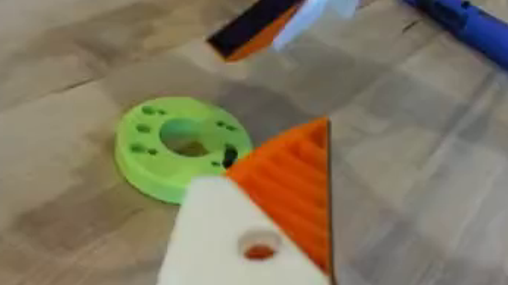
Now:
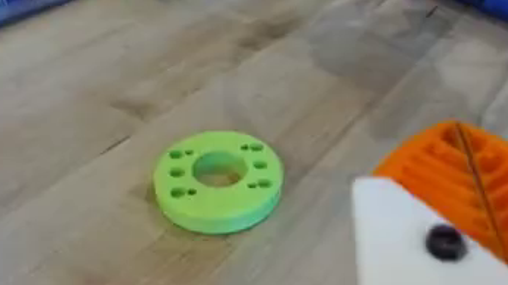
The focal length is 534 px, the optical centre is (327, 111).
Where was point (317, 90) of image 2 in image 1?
[292, 75]
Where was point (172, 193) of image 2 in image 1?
[132, 147]
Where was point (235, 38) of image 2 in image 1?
[217, 6]
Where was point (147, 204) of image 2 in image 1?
[104, 153]
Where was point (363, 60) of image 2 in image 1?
[340, 57]
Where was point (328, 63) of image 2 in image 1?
[306, 52]
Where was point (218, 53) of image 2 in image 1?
[197, 16]
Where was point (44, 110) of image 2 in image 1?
[4, 33]
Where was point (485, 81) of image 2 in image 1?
[452, 102]
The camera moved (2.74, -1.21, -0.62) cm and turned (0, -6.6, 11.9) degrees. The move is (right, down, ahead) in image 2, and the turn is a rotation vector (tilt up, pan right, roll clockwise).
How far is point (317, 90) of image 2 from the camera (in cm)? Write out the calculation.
In image 1: (292, 75)
Lens distortion: small
Without the rotation = (292, 75) rotated by (0, 6.6, -11.9) degrees = (346, 77)
Shift in x = 346 − 317 = 29 px
Pixels from centre = 346 − 327 = 19 px
Depth = (focal length × move right − pixels from centre × move ahead) / shift = (534 × 2.74 − 19 × (-0.62)) / 29 = (1463.16 − (-11.78)) / 29 = 1474.94 / 29 = 50.9 cm
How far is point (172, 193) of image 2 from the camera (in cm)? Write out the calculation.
In image 1: (132, 147)
Lens distortion: small
Without the rotation = (132, 147) rotated by (0, 6.6, -11.9) degrees = (210, 178)
Shift in x = 210 − 172 = 38 px
Pixels from centre = 210 − 327 = -117 px
Depth = (focal length × move right − pixels from centre × move ahead) / shift = (534 × 2.74 − (-117) × (-0.62)) / 38 = (1463.16 − 72.54) / 38 = 1390.62 / 38 = 36.6 cm
